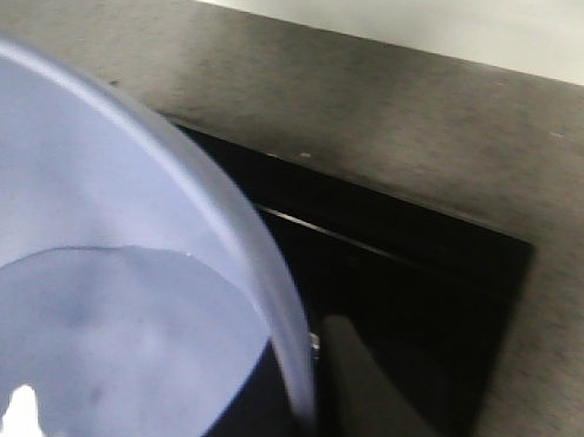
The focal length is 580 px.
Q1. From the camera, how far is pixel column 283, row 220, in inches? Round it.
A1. 15 inches

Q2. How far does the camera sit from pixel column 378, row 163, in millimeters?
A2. 380 millimeters

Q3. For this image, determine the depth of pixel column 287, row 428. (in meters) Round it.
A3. 0.08 meters

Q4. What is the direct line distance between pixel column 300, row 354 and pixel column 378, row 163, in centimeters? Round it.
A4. 29 centimeters

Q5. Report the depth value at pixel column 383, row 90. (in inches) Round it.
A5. 16 inches

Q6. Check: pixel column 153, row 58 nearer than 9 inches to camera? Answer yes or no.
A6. no

